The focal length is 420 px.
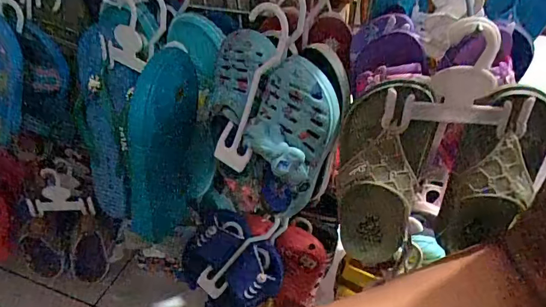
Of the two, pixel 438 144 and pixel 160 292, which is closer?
pixel 438 144

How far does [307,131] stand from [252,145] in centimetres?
5.5

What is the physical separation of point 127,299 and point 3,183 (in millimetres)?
423

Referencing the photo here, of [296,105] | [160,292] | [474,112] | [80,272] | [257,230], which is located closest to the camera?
[474,112]

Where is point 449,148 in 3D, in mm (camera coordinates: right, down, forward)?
(163, -5, 388)

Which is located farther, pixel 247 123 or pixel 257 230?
pixel 257 230

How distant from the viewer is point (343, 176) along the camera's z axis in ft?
1.17

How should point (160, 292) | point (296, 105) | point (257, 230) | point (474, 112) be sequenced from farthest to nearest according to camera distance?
1. point (160, 292)
2. point (257, 230)
3. point (296, 105)
4. point (474, 112)

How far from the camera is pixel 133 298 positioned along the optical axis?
0.97 metres

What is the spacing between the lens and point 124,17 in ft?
1.45

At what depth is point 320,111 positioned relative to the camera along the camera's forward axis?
0.38m

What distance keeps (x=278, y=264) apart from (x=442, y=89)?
0.36m

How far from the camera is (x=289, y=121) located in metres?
0.39

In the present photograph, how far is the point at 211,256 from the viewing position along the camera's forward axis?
0.61 meters

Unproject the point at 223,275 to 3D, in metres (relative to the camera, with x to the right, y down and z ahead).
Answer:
(-0.071, 0.176, 0.604)

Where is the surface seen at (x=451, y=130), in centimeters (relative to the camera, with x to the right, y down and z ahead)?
(16.0, -2.0, 37.6)

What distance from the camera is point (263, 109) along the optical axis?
0.40 metres

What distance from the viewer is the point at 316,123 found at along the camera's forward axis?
1.263 ft

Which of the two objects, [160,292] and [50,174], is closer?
[50,174]

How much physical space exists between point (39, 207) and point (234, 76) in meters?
0.46

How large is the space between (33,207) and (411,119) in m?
0.62

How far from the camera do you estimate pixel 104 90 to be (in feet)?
1.60

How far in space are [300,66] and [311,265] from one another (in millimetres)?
349
